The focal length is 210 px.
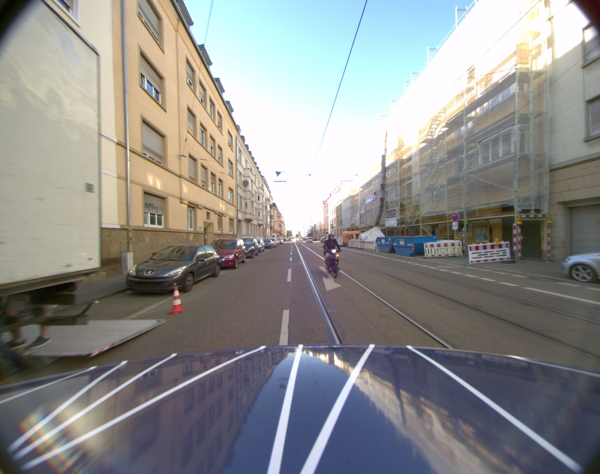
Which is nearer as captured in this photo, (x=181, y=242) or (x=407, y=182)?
(x=181, y=242)

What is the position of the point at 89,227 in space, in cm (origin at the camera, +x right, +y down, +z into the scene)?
(-259, -15, 257)

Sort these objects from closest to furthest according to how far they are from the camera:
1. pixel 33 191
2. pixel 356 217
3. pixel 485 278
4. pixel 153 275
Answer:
pixel 33 191, pixel 153 275, pixel 485 278, pixel 356 217

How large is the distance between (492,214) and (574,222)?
3.62 metres

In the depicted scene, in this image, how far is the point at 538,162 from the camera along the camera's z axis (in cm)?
1091

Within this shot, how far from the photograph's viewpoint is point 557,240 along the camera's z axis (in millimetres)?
10298

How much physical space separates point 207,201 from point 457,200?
18849 millimetres

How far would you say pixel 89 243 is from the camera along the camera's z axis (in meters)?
2.54

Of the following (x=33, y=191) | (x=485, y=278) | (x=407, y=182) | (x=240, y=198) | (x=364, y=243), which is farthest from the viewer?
(x=240, y=198)

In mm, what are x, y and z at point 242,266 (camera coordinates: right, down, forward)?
(-3627, 1675, 13054)

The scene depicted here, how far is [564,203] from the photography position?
10.0 metres

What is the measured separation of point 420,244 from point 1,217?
17470 mm

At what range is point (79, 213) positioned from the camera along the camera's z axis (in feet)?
8.03

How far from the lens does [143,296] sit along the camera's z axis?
570 centimetres

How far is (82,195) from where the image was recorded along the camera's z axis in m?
2.49

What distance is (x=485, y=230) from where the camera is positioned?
13749 millimetres

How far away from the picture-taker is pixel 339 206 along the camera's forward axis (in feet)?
195

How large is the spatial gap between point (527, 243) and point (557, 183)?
10.7 feet

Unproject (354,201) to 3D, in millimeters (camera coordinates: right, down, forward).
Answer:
(9951, -7115, 39147)

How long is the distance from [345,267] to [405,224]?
495 inches

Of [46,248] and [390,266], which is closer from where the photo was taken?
[46,248]

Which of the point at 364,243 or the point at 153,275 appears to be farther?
the point at 364,243

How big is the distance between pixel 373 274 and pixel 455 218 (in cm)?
929
